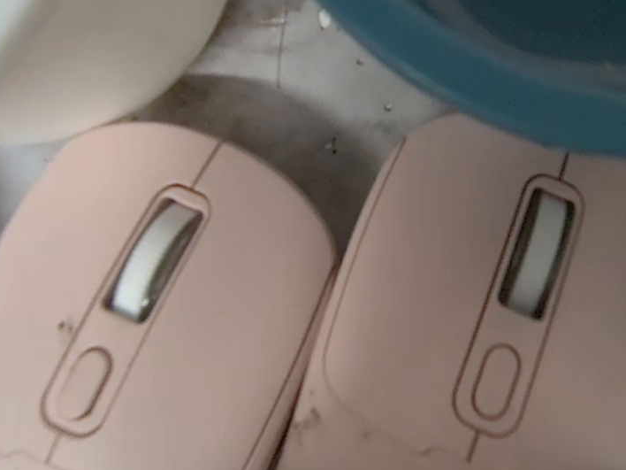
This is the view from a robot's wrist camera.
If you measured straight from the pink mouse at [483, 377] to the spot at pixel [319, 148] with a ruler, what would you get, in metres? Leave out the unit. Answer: 0.057
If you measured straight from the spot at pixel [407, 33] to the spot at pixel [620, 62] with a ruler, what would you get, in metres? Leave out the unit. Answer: 0.071
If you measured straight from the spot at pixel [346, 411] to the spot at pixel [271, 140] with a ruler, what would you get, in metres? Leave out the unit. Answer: 0.057
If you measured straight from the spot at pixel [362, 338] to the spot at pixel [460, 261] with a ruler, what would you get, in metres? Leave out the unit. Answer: 0.019
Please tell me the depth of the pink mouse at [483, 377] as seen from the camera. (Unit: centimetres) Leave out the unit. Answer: 8.9
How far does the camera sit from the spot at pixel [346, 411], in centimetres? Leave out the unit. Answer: 9.4
